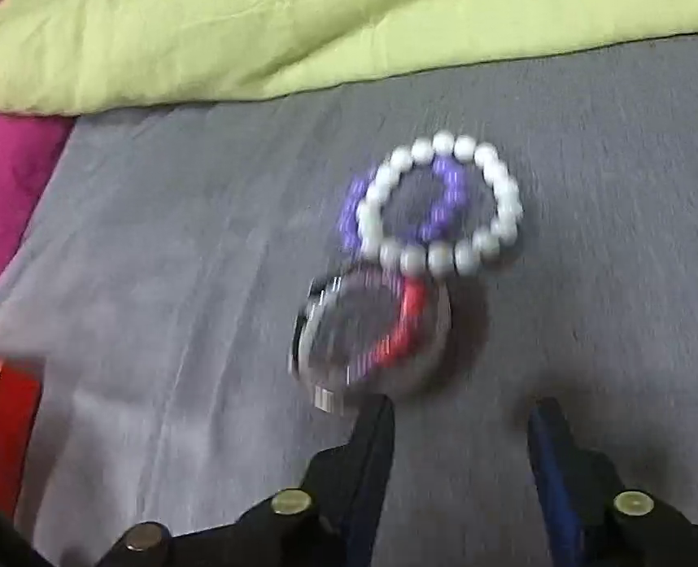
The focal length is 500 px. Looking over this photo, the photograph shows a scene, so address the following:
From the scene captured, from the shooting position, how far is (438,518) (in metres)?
0.137

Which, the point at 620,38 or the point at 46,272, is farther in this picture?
the point at 46,272

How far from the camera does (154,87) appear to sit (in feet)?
1.076

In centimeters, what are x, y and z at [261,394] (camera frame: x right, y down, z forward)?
(-3.6, 4.4, 19.5)

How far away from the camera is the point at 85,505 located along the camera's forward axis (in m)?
0.214

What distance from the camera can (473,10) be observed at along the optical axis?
237 mm

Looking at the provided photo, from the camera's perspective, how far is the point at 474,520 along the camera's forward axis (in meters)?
0.131

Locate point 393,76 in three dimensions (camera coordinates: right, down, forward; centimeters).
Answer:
(2.2, -12.1, 27.5)

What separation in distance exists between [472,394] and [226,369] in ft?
0.360

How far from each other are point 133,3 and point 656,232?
0.359 meters

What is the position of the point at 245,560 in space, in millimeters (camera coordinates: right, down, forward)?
(-19, 44, 71)

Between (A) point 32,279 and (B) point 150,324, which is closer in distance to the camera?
(B) point 150,324

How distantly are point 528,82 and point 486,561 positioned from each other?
21.1cm

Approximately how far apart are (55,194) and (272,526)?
464 millimetres

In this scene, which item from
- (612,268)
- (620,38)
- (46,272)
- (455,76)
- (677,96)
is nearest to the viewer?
(612,268)

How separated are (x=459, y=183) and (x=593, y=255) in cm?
6.2

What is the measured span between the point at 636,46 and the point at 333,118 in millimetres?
170

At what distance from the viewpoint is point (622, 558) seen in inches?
2.57

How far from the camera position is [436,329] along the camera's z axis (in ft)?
0.557

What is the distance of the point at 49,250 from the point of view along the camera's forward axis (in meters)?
0.380

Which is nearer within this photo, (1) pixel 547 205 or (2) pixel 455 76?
(1) pixel 547 205

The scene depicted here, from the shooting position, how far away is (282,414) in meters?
0.185

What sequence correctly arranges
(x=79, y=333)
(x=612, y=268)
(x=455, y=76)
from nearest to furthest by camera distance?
(x=612, y=268) → (x=455, y=76) → (x=79, y=333)
